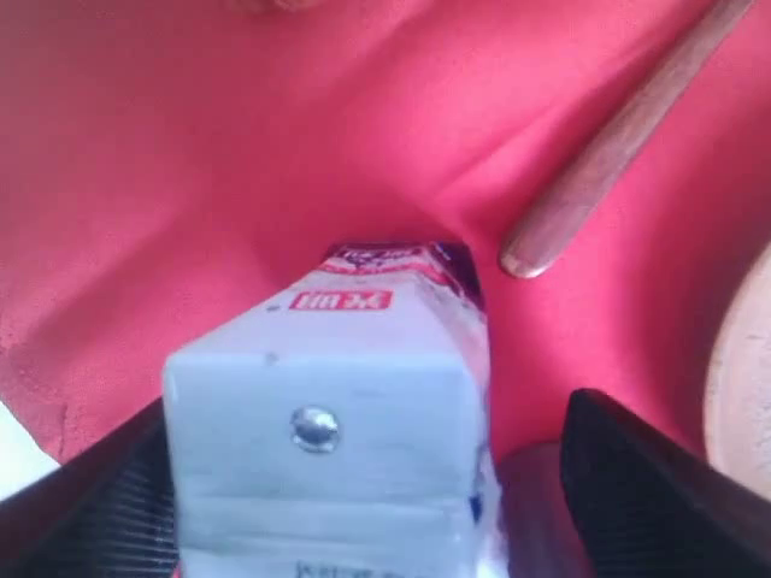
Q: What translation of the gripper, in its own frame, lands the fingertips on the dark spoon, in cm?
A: right by 6.2, up by 4.4 and forward by 6.1
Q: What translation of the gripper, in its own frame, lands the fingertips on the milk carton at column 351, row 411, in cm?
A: left by 0.6, up by 2.7 and back by 3.2
